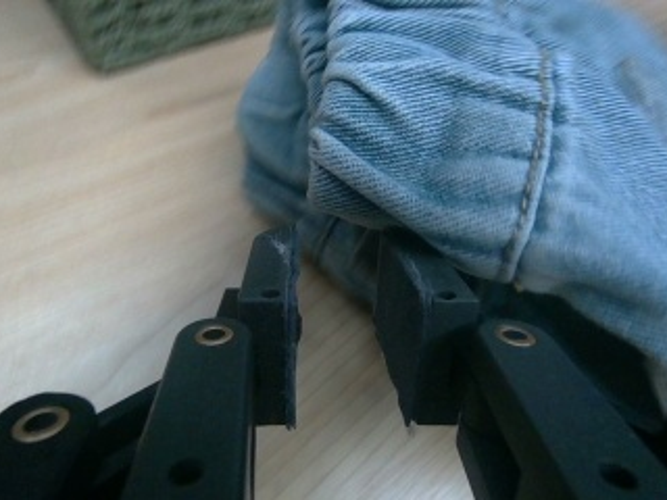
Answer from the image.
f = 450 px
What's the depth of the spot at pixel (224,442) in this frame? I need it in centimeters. 5.2 centimeters
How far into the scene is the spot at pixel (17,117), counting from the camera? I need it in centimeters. 19.0 centimeters
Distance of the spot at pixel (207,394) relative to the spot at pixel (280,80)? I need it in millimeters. 119 millimeters
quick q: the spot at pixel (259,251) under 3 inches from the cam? No
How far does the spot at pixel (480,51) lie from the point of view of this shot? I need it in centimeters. 9.8 centimeters
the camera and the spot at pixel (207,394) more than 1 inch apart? Yes
